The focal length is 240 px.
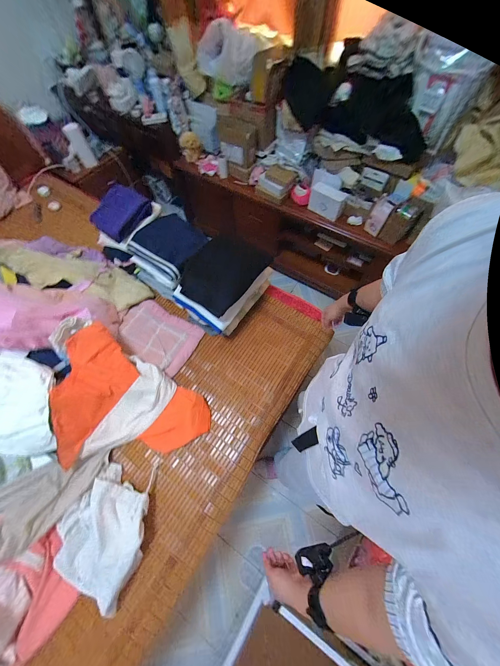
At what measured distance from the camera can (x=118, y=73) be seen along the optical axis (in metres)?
1.290

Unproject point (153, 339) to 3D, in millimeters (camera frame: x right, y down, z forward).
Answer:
(-381, 28, 939)

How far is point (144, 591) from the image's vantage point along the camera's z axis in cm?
66.6

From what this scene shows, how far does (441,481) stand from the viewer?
0.587 feet

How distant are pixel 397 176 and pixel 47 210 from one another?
183.2 cm

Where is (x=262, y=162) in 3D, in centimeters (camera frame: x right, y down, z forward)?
(6.7, -88.2, 122.3)

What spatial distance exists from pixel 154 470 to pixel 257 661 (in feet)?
2.695

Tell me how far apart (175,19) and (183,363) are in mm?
1579

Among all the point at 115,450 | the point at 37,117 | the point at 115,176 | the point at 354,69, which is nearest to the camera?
the point at 115,450

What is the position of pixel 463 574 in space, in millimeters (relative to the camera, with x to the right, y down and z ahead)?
(141, 160, 157)

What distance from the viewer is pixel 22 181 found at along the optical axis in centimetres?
144.6

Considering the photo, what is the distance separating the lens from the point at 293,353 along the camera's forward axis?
37.08 inches

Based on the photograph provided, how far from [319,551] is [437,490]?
1.156 ft

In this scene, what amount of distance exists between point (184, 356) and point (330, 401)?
67.7cm

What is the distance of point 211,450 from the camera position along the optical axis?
2.685 feet

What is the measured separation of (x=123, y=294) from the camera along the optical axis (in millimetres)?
1045

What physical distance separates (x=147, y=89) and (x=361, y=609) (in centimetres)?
204.8

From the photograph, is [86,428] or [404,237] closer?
[86,428]

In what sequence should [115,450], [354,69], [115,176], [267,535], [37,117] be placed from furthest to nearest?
[115,176], [37,117], [267,535], [354,69], [115,450]

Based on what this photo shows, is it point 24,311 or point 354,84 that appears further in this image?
point 354,84

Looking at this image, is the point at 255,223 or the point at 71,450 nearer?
the point at 71,450

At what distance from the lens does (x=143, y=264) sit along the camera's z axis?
916mm

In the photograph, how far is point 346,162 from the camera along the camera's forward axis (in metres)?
1.030
